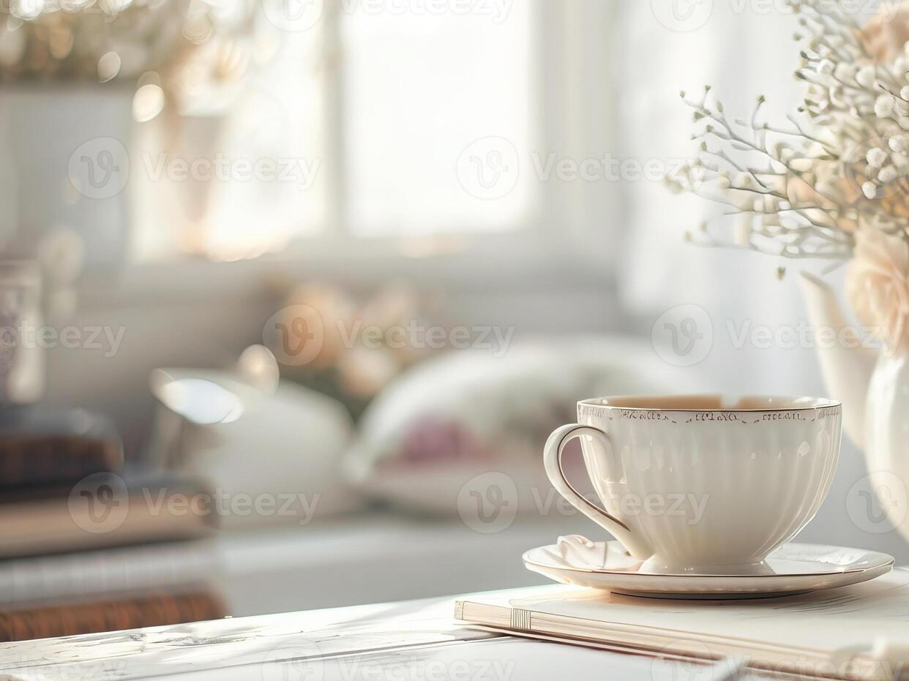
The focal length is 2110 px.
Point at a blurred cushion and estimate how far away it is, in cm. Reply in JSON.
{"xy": [492, 420], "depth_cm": 208.1}
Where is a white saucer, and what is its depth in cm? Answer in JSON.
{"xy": [705, 587], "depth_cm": 82.0}
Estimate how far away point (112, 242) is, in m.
2.047
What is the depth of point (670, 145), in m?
2.437
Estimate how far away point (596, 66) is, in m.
2.675
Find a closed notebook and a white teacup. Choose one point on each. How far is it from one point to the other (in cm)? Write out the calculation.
Closed notebook: at (871, 627), depth ≈ 76.6 cm
White teacup: at (702, 475), depth ≈ 82.0 cm
Gap across the image ≈ 7.9 cm
Depth gap = 82.0 - 76.6 = 5.4 cm
Total distance = √(gap across the image² + depth gap²) = √(7.9² + 5.4²) = 9.6 cm
